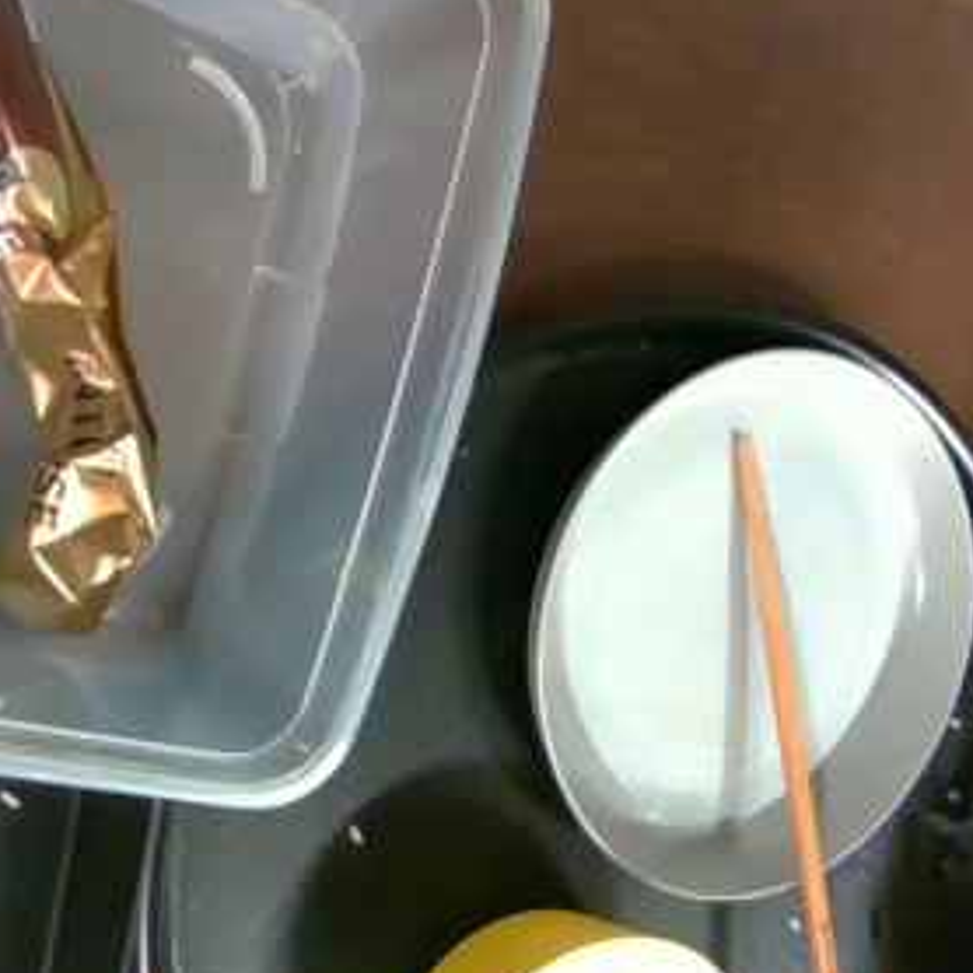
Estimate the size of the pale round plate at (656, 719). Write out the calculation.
Actual size ≈ 18.7 cm
Opposite edges: (664, 888), (841, 357)
Size in the image = √((841 − 664)² + (888 − 357)²) = 560 px
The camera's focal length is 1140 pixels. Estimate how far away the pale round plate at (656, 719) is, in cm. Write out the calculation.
Depth = focal length × actual size / size in the image = 1140 × 18.7 / 560 = 38.1 cm
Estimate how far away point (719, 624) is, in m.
0.393
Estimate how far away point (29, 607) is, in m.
0.280
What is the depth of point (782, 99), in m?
0.390
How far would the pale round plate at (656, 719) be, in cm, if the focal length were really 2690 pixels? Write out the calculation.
Depth = focal length × actual size / size in the image = 2690 × 18.7 / 560 = 89.8 cm
